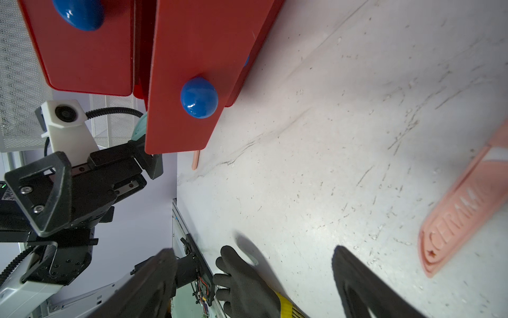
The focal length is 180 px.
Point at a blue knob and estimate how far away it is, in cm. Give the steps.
Pixel: (198, 95)
Opposite edges: (186, 111), (212, 85)
Apparent span = sqrt((212 - 186)^2 + (111 - 85)^2) = 37 px
Physical span: about 3.1 cm
Distance = focal length * physical span / apparent span = 180 * 3.1 / 37 = 15.1 cm
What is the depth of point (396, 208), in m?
0.136
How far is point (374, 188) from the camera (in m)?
0.147
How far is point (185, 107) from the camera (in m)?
0.156
